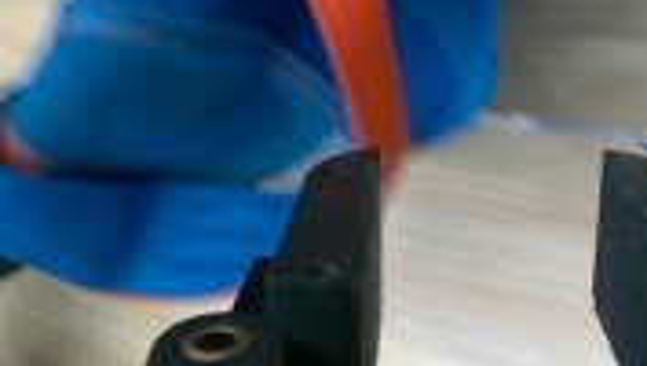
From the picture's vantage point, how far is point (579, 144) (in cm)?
26.9

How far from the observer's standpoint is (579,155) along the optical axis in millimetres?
269

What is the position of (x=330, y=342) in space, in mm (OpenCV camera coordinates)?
(1, 15, 74)

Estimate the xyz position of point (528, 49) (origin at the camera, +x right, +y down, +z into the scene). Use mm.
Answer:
(75, -49, 281)

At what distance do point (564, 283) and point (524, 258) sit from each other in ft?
0.058

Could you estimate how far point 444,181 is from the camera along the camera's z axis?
306mm

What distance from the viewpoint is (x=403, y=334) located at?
0.316 meters

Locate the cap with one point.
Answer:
(235, 75)

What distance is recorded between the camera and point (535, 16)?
279mm

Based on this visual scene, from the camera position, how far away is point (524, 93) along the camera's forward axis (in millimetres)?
282

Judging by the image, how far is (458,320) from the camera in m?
0.300

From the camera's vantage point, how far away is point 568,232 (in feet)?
0.893
